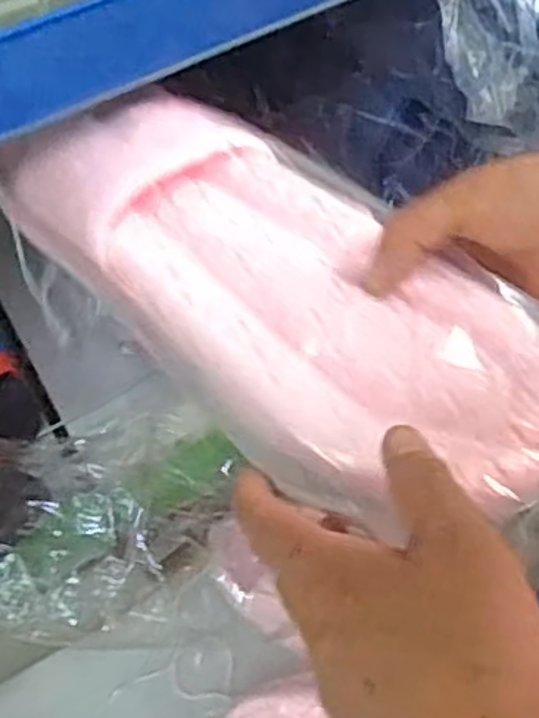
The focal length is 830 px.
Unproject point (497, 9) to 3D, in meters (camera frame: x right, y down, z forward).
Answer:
(0.134, -0.205, 0.470)

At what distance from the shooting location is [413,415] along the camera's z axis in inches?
12.90

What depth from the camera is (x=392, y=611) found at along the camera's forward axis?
0.23 meters

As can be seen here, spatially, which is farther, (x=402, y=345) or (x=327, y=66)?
(x=327, y=66)

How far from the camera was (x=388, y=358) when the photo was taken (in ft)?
1.11

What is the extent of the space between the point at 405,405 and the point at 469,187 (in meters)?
0.09

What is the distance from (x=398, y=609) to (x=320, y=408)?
0.381 ft

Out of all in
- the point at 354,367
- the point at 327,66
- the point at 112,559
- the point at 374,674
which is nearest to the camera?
the point at 374,674

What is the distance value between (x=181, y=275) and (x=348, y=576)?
166 millimetres

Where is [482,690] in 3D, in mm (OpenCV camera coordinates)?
(53, 81, 205)

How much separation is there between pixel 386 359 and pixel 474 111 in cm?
22.0

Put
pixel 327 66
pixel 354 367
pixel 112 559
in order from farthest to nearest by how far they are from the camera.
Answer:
pixel 327 66 → pixel 112 559 → pixel 354 367

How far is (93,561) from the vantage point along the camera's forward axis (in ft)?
1.51

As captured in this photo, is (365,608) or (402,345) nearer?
(365,608)

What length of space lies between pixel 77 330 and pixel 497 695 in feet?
1.54

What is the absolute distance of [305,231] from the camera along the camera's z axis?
37.7 centimetres

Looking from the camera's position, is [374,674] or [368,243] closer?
[374,674]

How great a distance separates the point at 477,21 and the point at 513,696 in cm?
39.6

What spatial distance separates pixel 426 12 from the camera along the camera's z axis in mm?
506

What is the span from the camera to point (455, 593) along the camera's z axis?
22.6cm

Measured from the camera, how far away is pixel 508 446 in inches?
12.66

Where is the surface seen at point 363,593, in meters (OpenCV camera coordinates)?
(0.027, 0.066, 0.238)

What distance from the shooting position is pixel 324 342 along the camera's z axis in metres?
0.34
